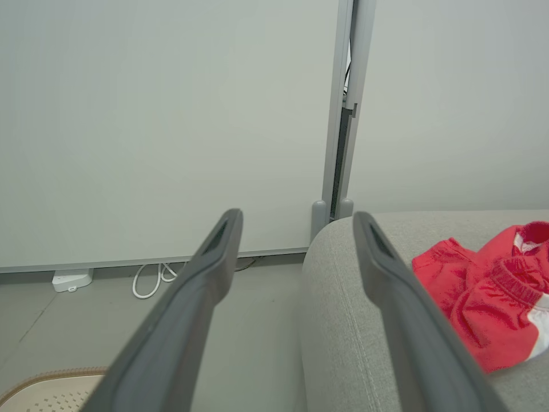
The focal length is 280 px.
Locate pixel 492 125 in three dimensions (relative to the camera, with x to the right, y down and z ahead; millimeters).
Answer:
(576, -216, 678)

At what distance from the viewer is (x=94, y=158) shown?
651 millimetres

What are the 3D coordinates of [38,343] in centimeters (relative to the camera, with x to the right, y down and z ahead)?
(-54.8, 31.9, 66.9)

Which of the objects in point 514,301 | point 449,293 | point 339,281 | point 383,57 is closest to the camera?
point 514,301

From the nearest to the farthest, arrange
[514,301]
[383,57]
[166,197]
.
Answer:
[514,301], [383,57], [166,197]

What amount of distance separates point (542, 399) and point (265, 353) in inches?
20.73

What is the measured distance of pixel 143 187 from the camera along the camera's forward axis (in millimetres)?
695

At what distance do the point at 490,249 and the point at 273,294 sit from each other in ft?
1.931

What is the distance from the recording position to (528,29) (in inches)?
22.15

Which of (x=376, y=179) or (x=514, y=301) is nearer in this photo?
(x=514, y=301)

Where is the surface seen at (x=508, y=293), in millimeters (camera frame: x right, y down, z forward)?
(210, 79, 227)

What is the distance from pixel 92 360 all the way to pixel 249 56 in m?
0.734

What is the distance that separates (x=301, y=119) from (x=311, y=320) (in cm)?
43.6

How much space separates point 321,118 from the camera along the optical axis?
645 mm

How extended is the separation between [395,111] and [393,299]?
68.3 cm

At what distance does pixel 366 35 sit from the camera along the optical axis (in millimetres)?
562

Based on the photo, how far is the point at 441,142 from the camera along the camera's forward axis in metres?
0.694

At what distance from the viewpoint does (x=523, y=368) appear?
22.6 cm

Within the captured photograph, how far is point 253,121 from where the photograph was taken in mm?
637

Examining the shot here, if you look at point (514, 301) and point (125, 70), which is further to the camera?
point (125, 70)

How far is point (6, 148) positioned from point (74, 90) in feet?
0.694

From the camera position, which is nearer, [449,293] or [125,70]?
[449,293]

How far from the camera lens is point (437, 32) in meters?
0.562
